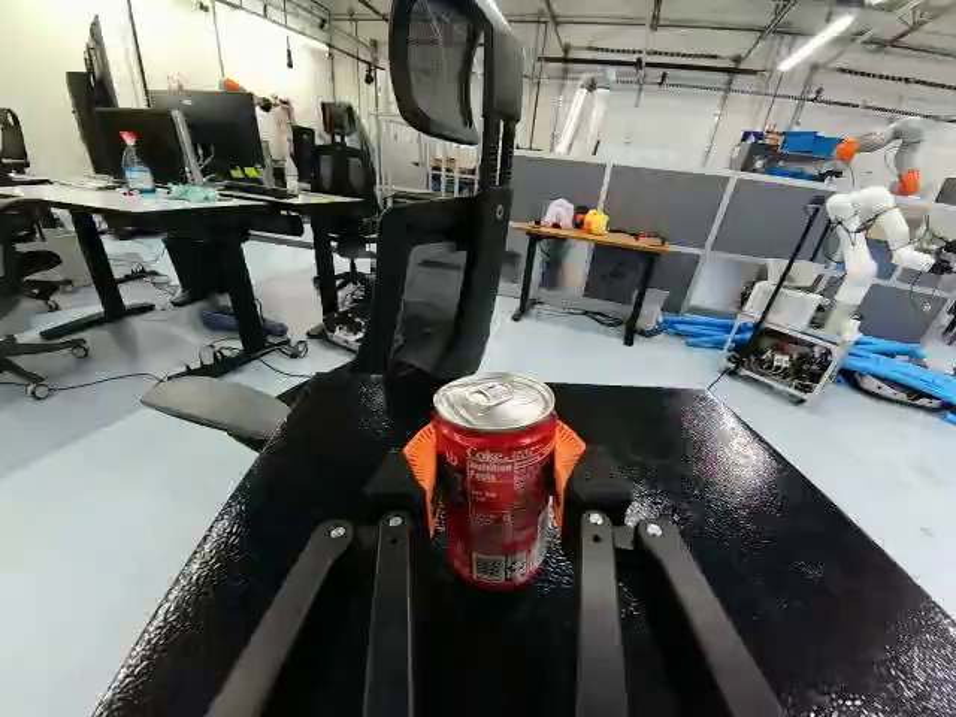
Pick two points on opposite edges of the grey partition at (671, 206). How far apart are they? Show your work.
Real size ≈ 75.9 cm
Edges: (607, 197), (715, 213)
Size in the image = √((715 − 607)² + (213 − 197)²) = 109 px
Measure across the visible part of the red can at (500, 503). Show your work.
Real size ≈ 11.1 cm
Edges: (493, 374), (505, 587)
Size in the image = √((505 − 493)² + (587 − 374)²) = 213 px
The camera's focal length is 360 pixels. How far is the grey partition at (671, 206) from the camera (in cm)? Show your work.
Distance from the camera = focal length × real size / size in the image = 360 × 75.9 / 109 = 250.7 cm
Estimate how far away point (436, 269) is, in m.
0.499
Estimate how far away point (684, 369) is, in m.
2.446
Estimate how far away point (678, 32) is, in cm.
550.4
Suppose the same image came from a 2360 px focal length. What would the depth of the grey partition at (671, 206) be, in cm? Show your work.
Distance from the camera = focal length × real size / size in the image = 2360 × 75.9 / 109 = 1643.3 cm
